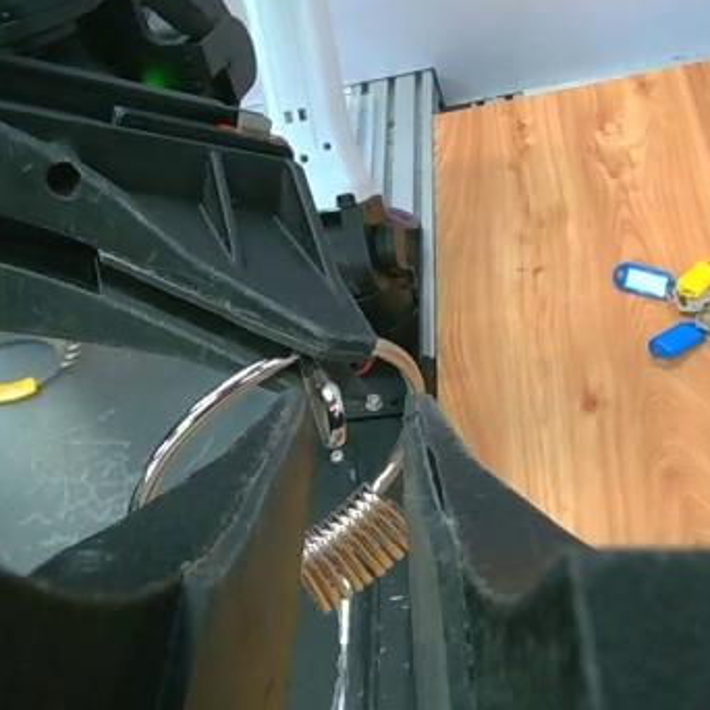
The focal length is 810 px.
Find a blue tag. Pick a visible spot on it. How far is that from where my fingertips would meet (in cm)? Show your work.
Where the fingertips would meet: pixel (355, 412), depth: about 14.9 cm
Blue tag: pixel (634, 279), depth: about 63.9 cm
Ahead = object depth - fingertip depth = 63.9 - 14.9 = 49.0 cm
Right of the fingertips: about 19.9 cm
Down from the fingertips: about -4.1 cm
Total distance = sqrt(ahead^2 + right^2 + down^2) = sqrt(49.0^2 + 19.9^2 + (-4.1)^2) = 53.0 cm
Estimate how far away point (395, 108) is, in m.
0.84
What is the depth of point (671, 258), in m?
0.65
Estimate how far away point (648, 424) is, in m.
0.57
